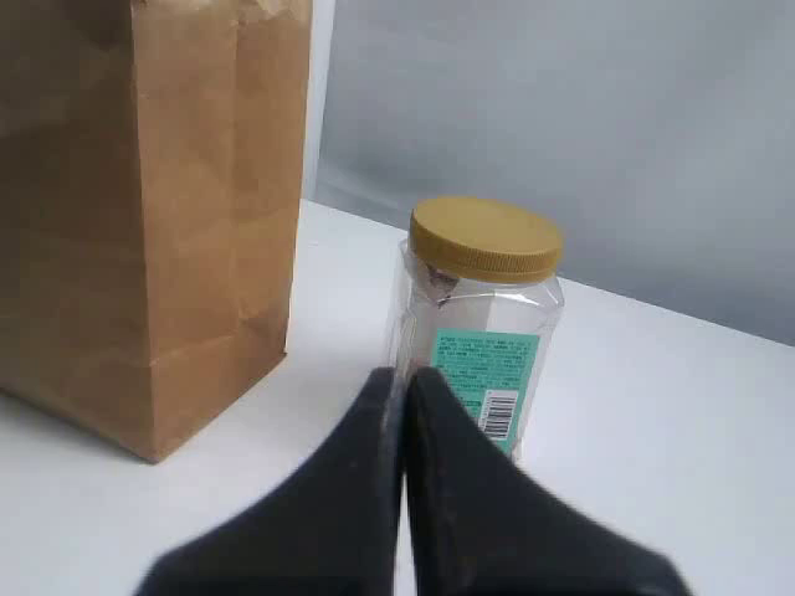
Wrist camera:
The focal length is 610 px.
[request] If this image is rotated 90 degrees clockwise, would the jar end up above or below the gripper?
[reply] Below.
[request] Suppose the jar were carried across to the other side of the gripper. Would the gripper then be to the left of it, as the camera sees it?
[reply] No.
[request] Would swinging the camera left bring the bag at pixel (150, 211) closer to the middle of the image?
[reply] Yes.
